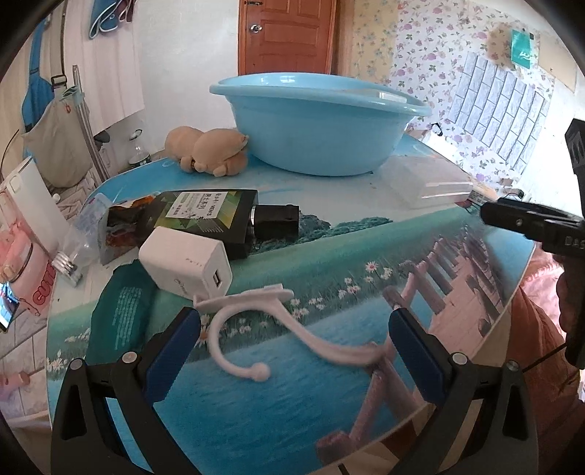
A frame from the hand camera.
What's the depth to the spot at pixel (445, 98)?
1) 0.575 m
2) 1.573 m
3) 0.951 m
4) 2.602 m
3
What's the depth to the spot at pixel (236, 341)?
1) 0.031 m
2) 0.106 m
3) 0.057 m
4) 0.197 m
2
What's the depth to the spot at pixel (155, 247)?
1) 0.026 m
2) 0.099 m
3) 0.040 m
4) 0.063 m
2
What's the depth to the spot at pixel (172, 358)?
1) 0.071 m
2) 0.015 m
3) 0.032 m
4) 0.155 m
1
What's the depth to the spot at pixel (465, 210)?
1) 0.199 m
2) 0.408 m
1
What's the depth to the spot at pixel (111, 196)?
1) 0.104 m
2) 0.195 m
2
